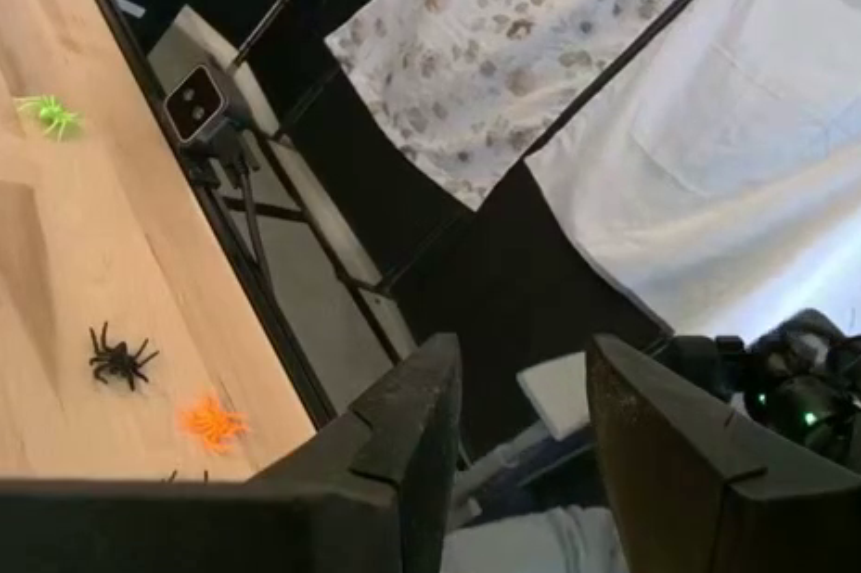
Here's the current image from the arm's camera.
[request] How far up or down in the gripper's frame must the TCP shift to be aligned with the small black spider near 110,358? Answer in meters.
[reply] down 0.075
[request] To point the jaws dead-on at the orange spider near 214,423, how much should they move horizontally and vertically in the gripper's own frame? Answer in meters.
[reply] left 0.133 / down 0.112
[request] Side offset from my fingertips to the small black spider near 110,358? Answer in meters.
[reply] left 0.171
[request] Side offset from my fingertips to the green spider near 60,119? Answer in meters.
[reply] left 0.247
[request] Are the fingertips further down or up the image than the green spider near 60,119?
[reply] Down
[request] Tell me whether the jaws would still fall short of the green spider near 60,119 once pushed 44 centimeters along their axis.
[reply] Nope
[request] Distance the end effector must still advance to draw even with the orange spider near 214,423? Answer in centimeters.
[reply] 14.0
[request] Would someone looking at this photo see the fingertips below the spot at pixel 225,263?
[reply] Yep
